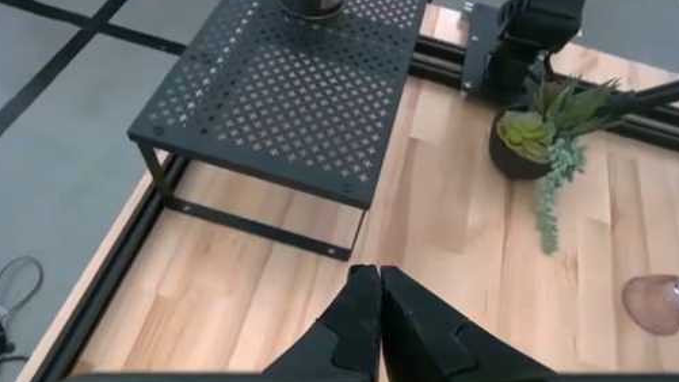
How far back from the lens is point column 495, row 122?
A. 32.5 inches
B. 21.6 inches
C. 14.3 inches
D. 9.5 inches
B.
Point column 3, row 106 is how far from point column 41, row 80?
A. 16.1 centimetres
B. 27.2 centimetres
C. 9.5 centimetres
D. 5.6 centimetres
A.
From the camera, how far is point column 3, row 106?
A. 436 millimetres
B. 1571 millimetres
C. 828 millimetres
B.
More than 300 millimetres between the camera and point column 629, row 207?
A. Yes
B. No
A.
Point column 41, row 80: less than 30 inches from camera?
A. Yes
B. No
B.
